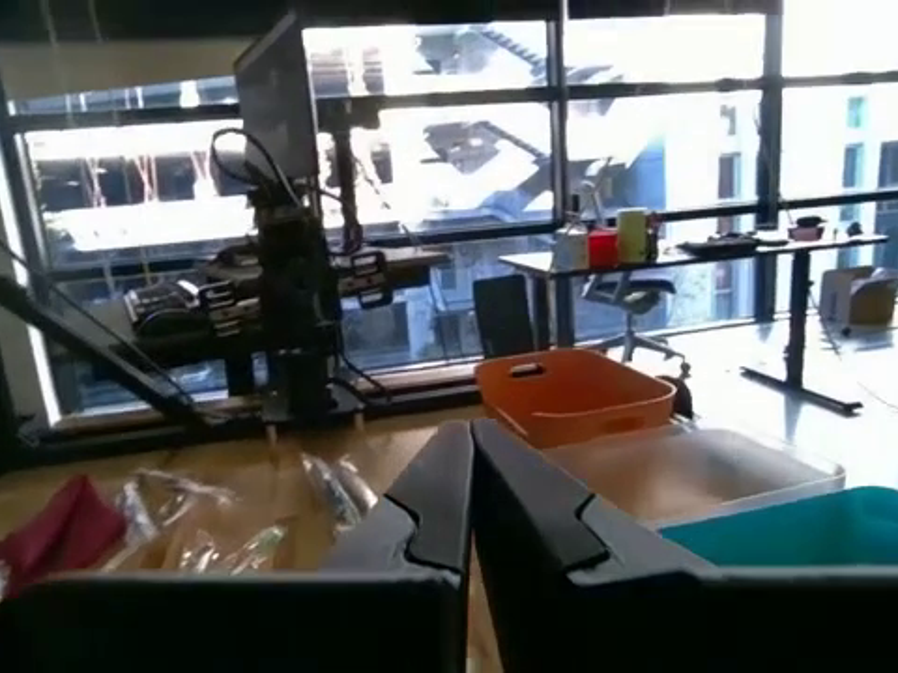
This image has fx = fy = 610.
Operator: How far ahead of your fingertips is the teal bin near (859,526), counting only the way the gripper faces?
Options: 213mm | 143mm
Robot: 213mm
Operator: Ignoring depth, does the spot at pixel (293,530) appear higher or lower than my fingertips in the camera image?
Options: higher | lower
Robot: lower
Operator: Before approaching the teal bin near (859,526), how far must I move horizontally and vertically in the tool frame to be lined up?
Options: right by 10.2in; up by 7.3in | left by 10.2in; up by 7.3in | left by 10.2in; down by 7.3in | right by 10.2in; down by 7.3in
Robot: right by 10.2in; down by 7.3in
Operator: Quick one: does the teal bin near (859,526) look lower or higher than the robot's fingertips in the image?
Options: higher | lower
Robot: lower
